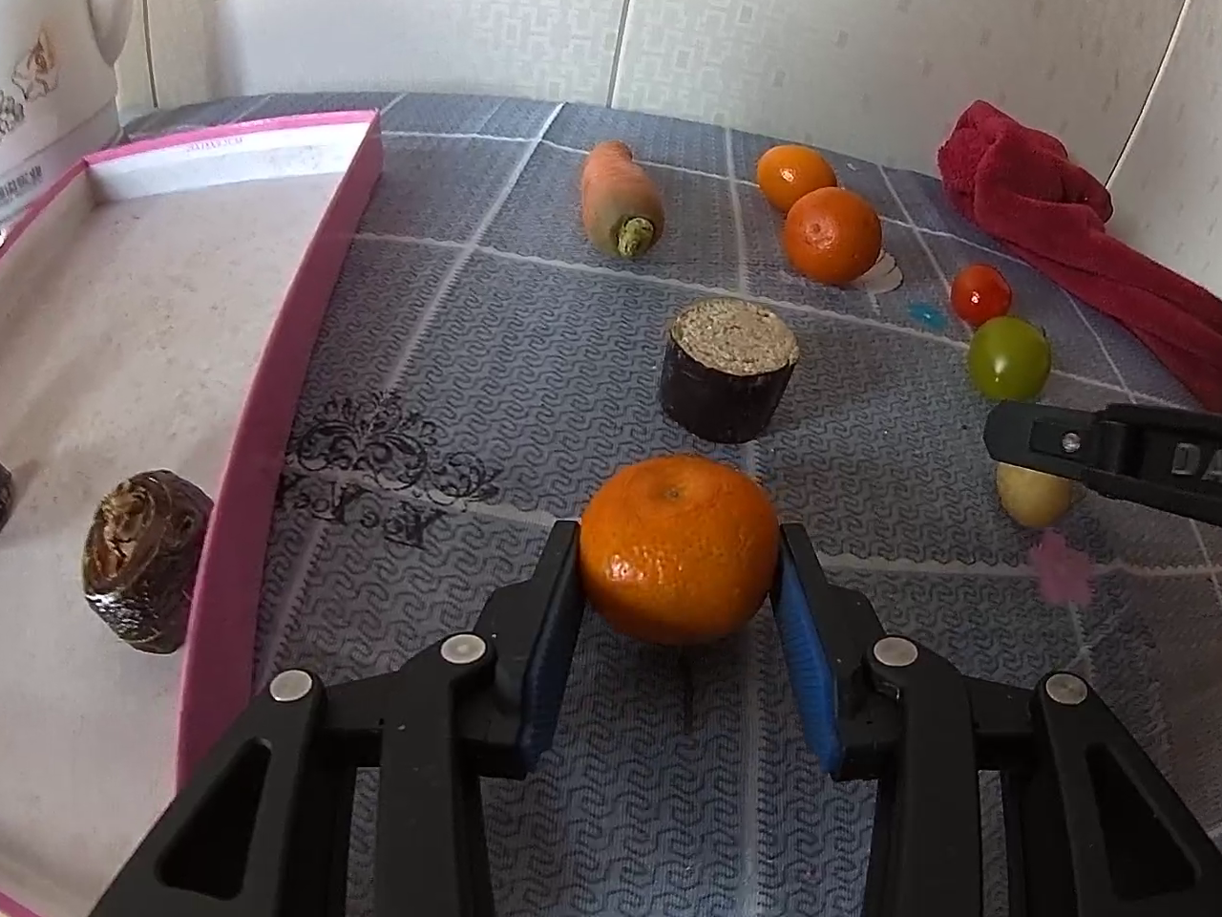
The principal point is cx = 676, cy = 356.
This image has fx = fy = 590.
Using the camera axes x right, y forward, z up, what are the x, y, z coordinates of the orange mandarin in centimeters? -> (0.0, 9.8, -2.8)
